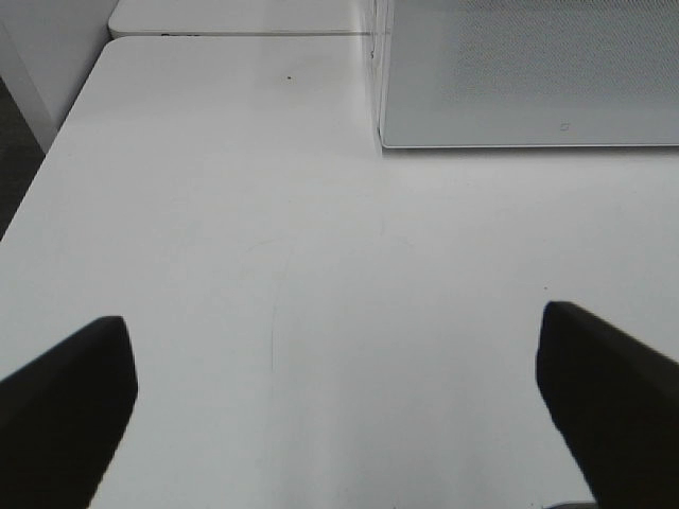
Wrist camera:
1. Depth to the spot at pixel (541, 34), please. Give it in metres.
It's about 0.434 meters away.
2. How much distance separates the camera from the spot at pixel (58, 210)? Give it in metres.
Somewhere near 0.495 meters.
3. Which has the lower depth value, the spot at pixel (198, 18) or the spot at pixel (279, 189)?
It looks like the spot at pixel (279, 189) is nearer.
4. distance camera the spot at pixel (562, 228)
Give it in metres.
Depth: 0.474 meters.
5. does the spot at pixel (70, 29) exceed 0.3 meters in distance from the camera
(Y/N)
Y
